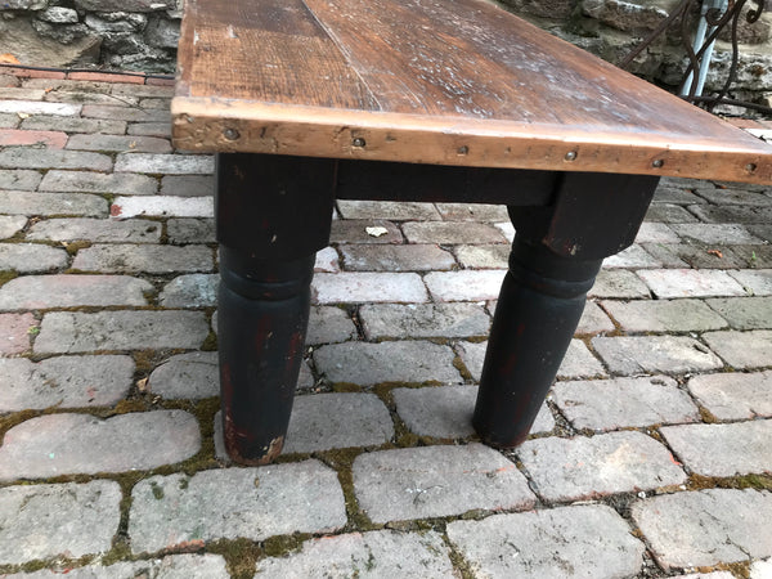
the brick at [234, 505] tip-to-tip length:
22.3 cm.
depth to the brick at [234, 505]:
105.7 cm.
